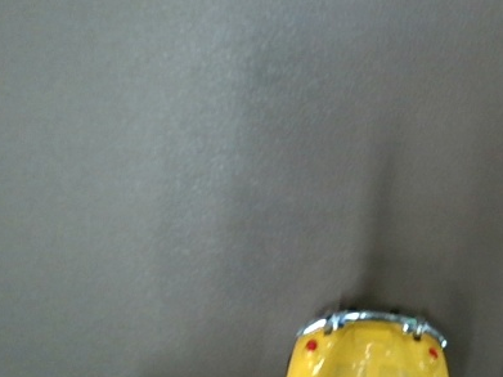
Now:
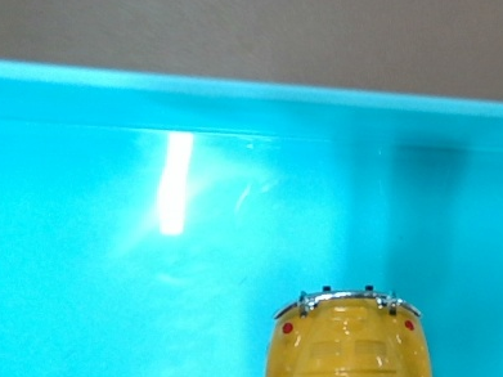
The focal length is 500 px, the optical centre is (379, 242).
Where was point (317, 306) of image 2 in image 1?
moved
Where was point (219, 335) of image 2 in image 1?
out of view
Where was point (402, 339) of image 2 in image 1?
moved
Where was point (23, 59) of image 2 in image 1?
out of view
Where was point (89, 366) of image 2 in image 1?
out of view
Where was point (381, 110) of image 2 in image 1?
out of view
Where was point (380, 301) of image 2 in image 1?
moved
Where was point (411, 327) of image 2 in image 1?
moved
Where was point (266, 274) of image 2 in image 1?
out of view
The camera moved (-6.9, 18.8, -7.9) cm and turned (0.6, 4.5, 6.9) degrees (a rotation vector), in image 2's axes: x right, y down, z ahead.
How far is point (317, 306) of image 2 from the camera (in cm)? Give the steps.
In image 1: it moved, so can't triangulate
Depth by eye ≈ 14.2 cm
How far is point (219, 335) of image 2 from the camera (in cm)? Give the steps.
In image 1: out of view, so can't triangulate
Depth by eye ≈ 23.5 cm
